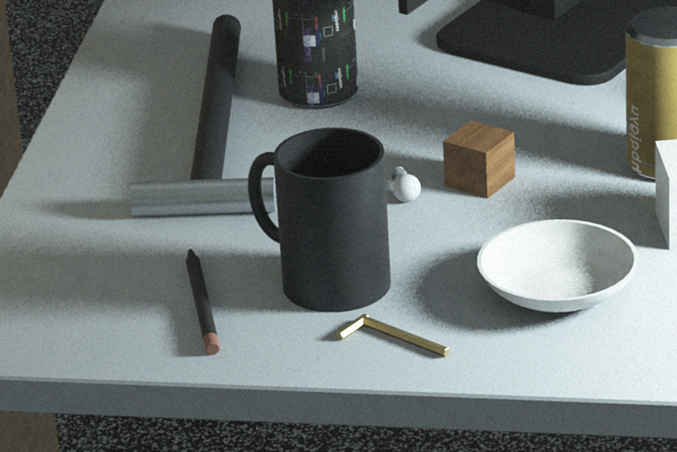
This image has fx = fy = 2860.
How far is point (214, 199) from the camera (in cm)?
218.1
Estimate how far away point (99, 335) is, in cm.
204.9
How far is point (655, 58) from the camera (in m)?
2.15
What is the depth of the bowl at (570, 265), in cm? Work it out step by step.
Actual span ≈ 11.4 cm
Opposite edges: (477, 265), (637, 265)
Apparent span = 637 − 477 = 160 px
Depth = focal length × actual span ÷ apparent span = 2860 × 11.4 ÷ 160 = 203.8 cm
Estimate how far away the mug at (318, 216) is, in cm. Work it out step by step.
Actual span ≈ 13.2 cm
Opposite edges: (314, 129), (323, 311)
Apparent span = √((323 − 314)² + (311 − 129)²) = 182 px
Depth = focal length × actual span ÷ apparent span = 2860 × 13.2 ÷ 182 = 207.4 cm
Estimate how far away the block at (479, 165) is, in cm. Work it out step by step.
Actual span ≈ 6.0 cm
Opposite edges: (478, 122), (480, 195)
Apparent span = √((480 − 478)² + (195 − 122)²) = 73 px
Depth = focal length × actual span ÷ apparent span = 2860 × 6.0 ÷ 73 = 235.1 cm
